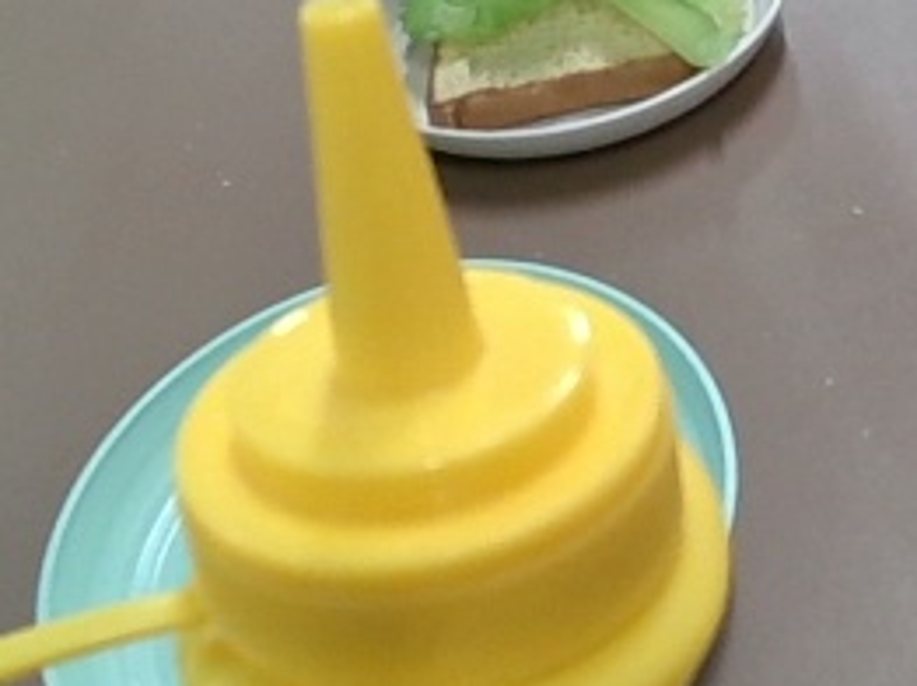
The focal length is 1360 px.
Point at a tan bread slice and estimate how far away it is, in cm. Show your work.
Position in the image: (572, 57)
Edges: (430, 85), (653, 38)
Size in pixels = √((653 - 430)² + (85 - 38)²) = 228 px
Real size ≈ 9.1 cm
Distance = focal length · real size / size in pixels = 1360 · 9.1 / 228 = 54.3 cm
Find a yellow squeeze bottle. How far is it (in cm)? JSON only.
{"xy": [456, 523], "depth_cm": 9.3}
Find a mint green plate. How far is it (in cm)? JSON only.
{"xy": [113, 547], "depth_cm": 39.6}
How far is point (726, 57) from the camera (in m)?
0.519
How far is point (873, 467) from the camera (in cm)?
39.5
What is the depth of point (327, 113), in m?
0.096
